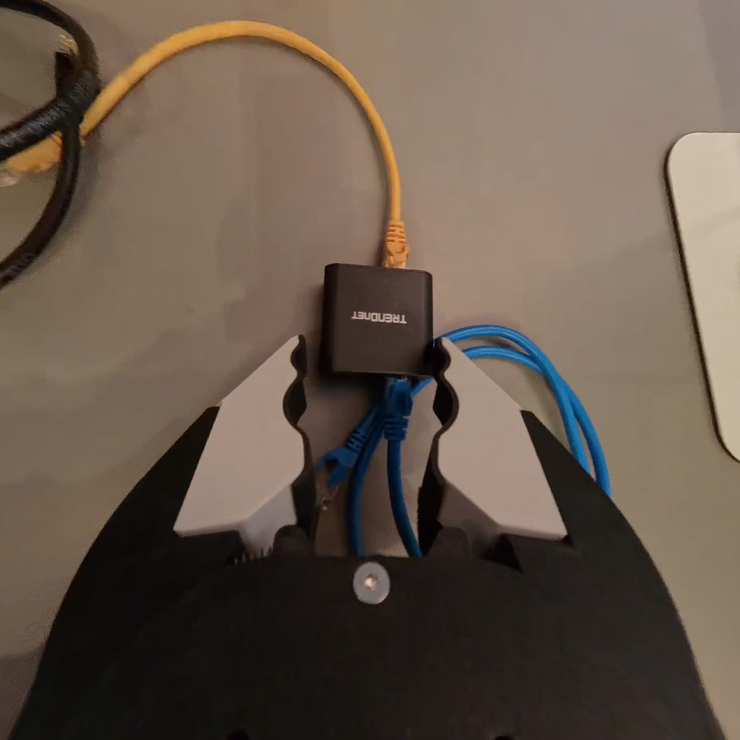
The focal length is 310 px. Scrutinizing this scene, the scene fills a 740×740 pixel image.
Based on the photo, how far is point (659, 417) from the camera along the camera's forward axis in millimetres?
195

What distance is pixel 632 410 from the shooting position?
0.629 ft

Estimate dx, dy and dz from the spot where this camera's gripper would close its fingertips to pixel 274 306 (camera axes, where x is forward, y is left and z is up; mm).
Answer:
(4, 49, 17)

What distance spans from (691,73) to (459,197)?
213mm

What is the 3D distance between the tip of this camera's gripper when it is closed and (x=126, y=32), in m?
0.193

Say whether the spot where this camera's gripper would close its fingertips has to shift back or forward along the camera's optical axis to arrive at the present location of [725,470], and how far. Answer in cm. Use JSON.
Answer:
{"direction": "forward", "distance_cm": 4.9}

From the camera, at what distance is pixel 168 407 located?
14.4cm

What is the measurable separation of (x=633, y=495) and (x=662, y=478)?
0.024 m

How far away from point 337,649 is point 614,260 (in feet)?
0.812

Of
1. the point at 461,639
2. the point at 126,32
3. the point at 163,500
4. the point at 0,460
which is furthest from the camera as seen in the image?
the point at 126,32

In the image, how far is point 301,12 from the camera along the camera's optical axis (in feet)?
0.560

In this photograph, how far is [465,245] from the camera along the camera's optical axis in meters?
0.179

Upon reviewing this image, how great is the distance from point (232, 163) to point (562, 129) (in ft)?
0.663

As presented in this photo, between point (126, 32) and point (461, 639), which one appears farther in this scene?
point (126, 32)

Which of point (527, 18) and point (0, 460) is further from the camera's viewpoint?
point (527, 18)

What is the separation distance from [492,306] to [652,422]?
127 millimetres

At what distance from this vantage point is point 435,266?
0.574 ft

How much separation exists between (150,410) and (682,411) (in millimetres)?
306

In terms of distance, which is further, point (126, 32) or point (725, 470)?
point (725, 470)

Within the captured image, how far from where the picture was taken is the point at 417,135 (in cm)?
17.9

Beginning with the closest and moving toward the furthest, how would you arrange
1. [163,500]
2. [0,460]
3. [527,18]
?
1. [163,500]
2. [0,460]
3. [527,18]

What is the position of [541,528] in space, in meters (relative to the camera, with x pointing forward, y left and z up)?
(0.062, -0.034, -0.031)

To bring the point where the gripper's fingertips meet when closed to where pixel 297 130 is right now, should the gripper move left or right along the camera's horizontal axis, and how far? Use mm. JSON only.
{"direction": "left", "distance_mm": 39}

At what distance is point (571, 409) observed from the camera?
0.172m

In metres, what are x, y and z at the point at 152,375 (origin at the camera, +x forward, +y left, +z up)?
(0.144, 0.101, -0.003)

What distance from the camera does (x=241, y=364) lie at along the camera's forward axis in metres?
0.152

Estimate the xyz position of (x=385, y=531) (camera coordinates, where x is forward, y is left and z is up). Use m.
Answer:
(0.158, -0.008, -0.082)
